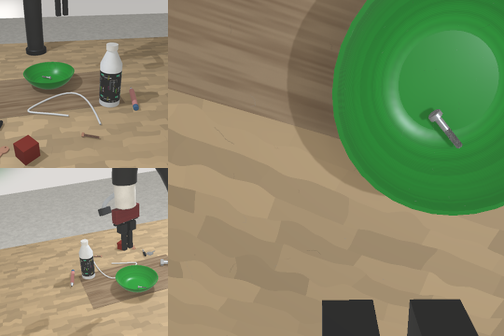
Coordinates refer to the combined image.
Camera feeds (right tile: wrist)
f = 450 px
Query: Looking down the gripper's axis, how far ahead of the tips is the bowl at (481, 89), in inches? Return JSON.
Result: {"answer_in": 7.9}
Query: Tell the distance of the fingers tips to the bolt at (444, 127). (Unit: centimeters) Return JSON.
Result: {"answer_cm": 20.3}
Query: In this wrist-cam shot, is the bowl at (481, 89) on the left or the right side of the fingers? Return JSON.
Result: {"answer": "right"}
